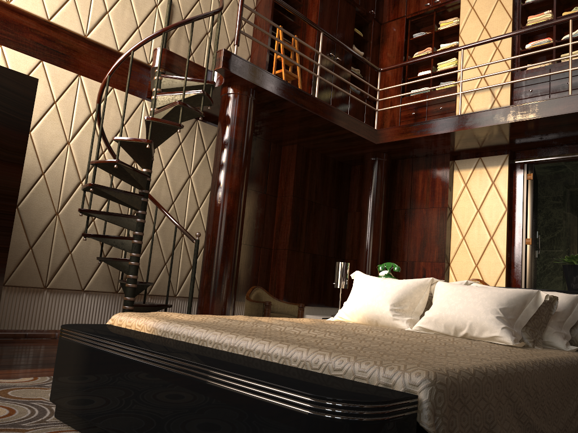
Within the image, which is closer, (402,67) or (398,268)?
(398,268)

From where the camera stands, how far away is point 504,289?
2.25 m

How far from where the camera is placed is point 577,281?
2.67 m

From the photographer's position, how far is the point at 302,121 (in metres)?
4.98

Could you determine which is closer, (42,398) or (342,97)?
(42,398)

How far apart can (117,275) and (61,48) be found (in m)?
1.95

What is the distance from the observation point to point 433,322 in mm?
2309

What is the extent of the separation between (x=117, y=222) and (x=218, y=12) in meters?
1.88

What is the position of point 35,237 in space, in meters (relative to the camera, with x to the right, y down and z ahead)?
(-1.95, 0.16, 3.85)

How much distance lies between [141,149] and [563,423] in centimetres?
305

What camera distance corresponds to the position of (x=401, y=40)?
21.2 feet

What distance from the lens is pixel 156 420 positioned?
1333mm

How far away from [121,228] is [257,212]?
1.64 m

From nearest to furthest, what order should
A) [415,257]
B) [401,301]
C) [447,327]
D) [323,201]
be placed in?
[447,327], [401,301], [415,257], [323,201]

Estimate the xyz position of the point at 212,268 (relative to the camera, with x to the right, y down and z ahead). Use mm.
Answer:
(-613, 414, 4010)

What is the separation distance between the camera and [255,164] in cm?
558

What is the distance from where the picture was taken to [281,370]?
1267 millimetres

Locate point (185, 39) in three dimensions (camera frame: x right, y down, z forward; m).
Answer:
(-1.02, -1.76, 4.95)

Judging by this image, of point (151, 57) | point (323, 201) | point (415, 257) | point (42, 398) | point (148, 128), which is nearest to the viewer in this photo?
point (42, 398)

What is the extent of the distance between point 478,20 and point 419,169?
1.82m

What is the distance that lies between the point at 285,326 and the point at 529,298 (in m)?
1.14

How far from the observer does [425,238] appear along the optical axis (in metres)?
5.59

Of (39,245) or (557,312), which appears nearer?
(557,312)
